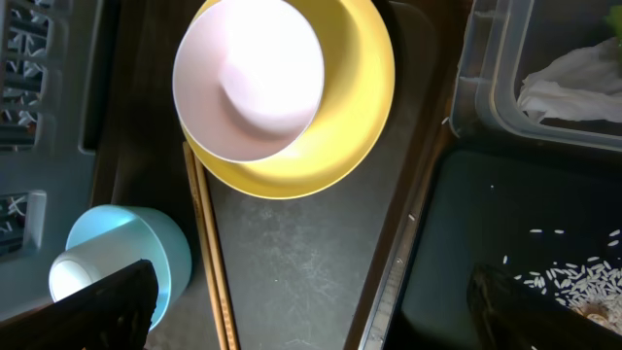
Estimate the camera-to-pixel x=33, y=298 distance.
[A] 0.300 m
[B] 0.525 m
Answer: [A]
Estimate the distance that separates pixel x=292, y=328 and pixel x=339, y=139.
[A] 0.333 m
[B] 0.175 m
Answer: [B]
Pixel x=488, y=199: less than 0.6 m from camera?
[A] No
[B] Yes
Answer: [B]
